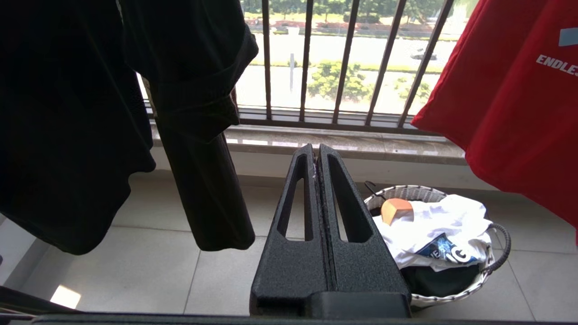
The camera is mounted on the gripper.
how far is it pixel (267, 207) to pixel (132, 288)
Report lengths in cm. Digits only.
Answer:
59.8
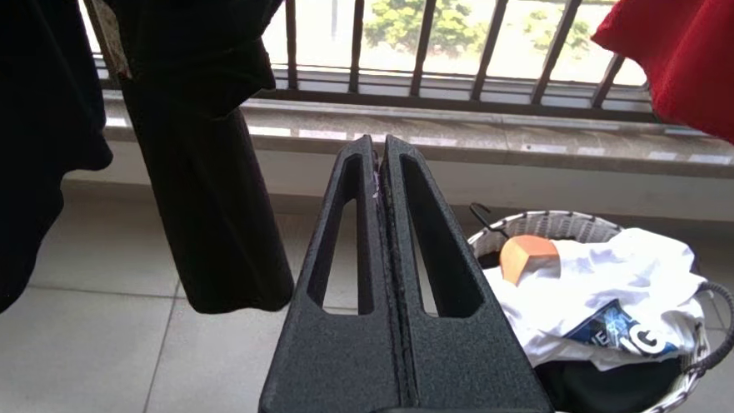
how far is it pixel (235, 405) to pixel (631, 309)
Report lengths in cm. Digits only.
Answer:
70.1
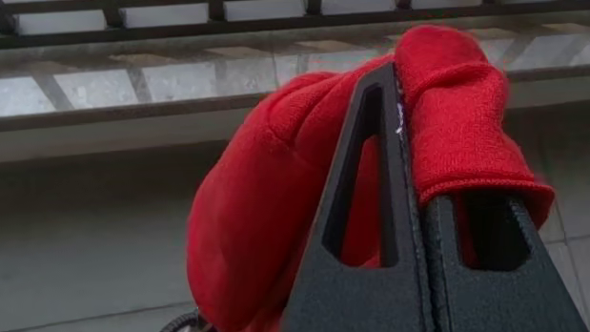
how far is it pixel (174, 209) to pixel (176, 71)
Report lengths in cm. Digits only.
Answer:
30.4
